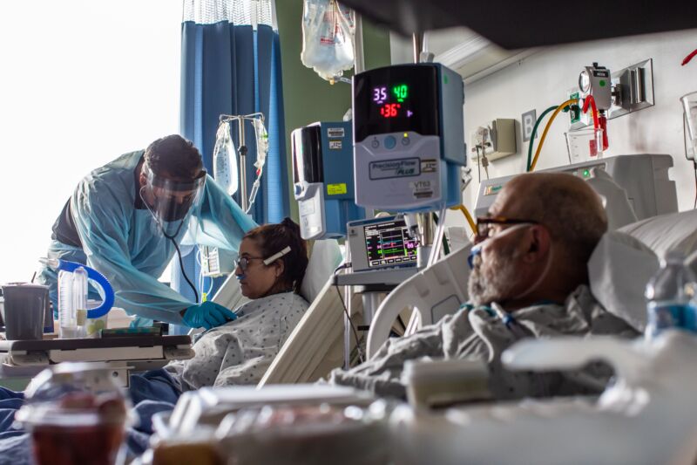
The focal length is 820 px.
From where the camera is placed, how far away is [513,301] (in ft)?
6.23

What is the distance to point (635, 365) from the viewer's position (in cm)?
68

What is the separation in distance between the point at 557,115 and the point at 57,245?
2.31m

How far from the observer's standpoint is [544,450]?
0.67 m

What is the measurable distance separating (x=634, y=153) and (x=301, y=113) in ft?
8.54

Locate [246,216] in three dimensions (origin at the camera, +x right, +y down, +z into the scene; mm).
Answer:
(-490, -76, 3979)

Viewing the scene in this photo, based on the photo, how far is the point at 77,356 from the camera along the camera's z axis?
8.91 feet

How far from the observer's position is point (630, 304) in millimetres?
1549

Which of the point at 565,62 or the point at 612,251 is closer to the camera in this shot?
the point at 612,251

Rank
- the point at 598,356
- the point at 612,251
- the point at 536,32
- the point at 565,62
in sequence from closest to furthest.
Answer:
the point at 598,356 → the point at 536,32 → the point at 612,251 → the point at 565,62

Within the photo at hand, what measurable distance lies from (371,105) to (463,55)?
1627 millimetres

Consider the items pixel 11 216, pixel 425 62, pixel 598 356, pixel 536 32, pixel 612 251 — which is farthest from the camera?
pixel 11 216

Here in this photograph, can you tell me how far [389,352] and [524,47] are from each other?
825 mm

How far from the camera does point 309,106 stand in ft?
17.2

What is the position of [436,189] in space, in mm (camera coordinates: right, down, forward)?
(243, -117, 2268)

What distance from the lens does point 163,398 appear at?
2893 mm

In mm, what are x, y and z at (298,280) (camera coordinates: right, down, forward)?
(-222, 212, 3650)

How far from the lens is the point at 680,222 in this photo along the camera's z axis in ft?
6.62

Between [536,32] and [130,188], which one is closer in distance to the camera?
[536,32]

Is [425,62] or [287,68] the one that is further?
[287,68]

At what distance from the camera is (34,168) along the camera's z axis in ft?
15.0

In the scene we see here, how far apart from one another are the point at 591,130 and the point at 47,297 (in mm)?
2150

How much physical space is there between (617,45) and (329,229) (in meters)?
1.31
